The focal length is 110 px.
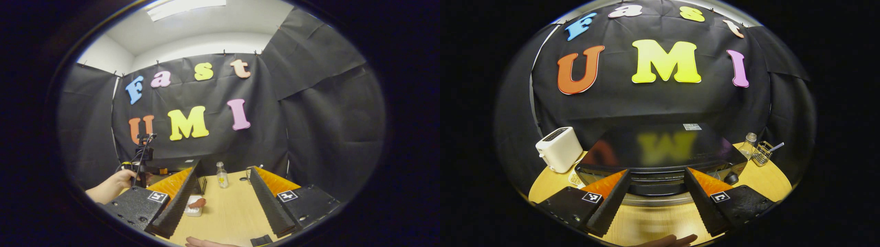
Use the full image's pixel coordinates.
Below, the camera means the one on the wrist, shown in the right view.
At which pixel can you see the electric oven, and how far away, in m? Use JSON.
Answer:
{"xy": [660, 154], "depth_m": 0.182}

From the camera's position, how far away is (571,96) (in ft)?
1.337

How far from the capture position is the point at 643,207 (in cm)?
20.2

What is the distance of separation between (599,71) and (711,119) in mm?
624

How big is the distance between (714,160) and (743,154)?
0.657ft

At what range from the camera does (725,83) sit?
18.25 inches

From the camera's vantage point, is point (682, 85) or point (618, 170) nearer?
point (618, 170)

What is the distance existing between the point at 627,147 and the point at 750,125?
0.797 m

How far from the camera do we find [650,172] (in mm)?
141

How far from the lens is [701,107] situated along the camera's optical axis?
50.1 centimetres

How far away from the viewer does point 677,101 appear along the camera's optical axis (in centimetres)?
48.3

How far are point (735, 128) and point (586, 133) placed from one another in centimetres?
86.1

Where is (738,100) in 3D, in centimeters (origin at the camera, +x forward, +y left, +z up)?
(50.1, -46.9, 16.8)

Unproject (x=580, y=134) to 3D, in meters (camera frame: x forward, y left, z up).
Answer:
(0.478, 0.417, -0.055)

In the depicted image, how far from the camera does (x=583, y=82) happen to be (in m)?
0.400

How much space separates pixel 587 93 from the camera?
1.383 feet

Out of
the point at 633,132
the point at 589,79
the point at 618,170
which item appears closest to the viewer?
the point at 618,170

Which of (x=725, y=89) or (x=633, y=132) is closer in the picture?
(x=633, y=132)
